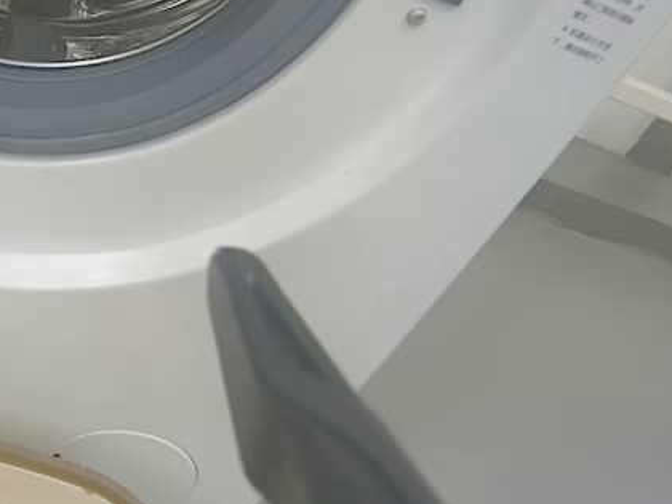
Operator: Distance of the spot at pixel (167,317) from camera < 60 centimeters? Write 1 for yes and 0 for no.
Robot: 1
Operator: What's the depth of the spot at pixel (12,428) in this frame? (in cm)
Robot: 47.8 centimeters.
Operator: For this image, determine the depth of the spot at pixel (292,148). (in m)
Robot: 0.399 meters.
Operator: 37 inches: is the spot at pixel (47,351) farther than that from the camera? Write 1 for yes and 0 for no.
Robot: 0
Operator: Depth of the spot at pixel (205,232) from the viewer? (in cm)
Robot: 41.9 centimeters.
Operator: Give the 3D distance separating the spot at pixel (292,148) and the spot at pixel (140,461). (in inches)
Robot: 9.7 inches.
